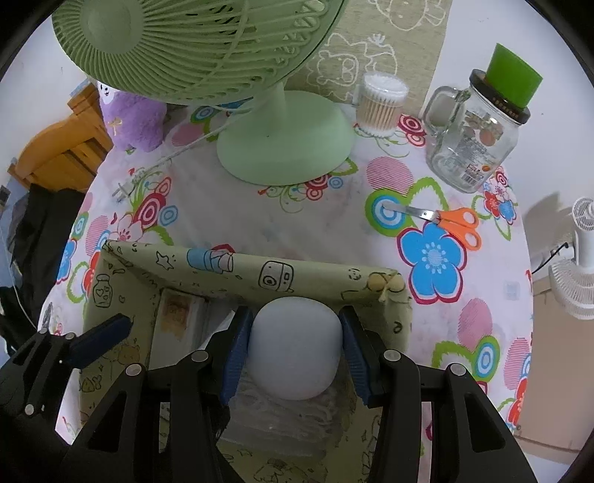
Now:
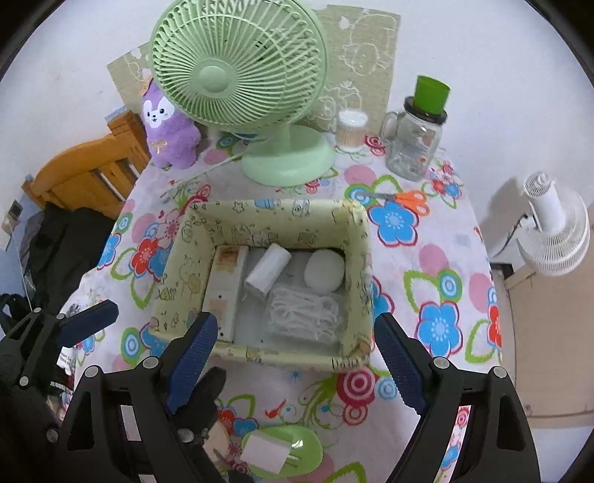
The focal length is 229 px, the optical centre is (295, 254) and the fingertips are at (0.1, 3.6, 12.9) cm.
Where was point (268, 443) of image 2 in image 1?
out of view
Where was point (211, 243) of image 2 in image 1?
[152, 289]
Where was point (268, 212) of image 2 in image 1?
[214, 275]
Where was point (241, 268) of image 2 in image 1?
[192, 332]
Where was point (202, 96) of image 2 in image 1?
[100, 53]
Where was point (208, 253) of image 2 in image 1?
[148, 304]
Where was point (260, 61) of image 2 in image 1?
out of view
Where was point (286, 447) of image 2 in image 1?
out of view
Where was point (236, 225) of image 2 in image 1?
[170, 281]
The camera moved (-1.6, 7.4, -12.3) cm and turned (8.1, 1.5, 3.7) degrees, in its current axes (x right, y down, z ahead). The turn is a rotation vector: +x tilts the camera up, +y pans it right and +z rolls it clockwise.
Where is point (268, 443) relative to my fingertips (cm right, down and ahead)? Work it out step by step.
Same point in image 1: out of view, so can't triangulate
Depth ≈ 17.4 cm
Right of the camera ≈ -2.8 cm
Down from the camera ≈ 19.3 cm
Offset = (right, down, depth) - fingertips = (-2.8, 19.3, 17.4) - (0.1, 3.6, 12.9) = (-2.9, 15.7, 4.5) cm
Between the fingers? no
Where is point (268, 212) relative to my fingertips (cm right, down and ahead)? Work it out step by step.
Same point in image 1: (214, 275)
Lens distortion: small
Without the rotation = (214, 275) rotated by (-8.1, -1.5, -3.7) degrees = (208, 314)
Shift in y = 314 - 212 = 102 px
Pixels from centre = 314 - 254 = 60 px
Depth = (focal length * move down - pixels from centre * move ahead) / shift = (229 * 7.4 - 60 * (-12.3)) / 102 = (1694.6 - (-738)) / 102 = 2432.6 / 102 = 23.8 cm
Right of the camera = (x - centre x) * depth / focal length = (268 - 295) * 23.8 / 229 = -2.8 cm
Down from the camera = (y - centre y) * depth / focal length = (212 - 254) * 23.8 / 229 = -4.4 cm
Offset = (right, down, depth) - fingertips = (-2.8, -4.4, 23.8) - (0.1, 3.6, 12.9) = (-2.9, -8.0, 10.9) cm
Between the fingers? no
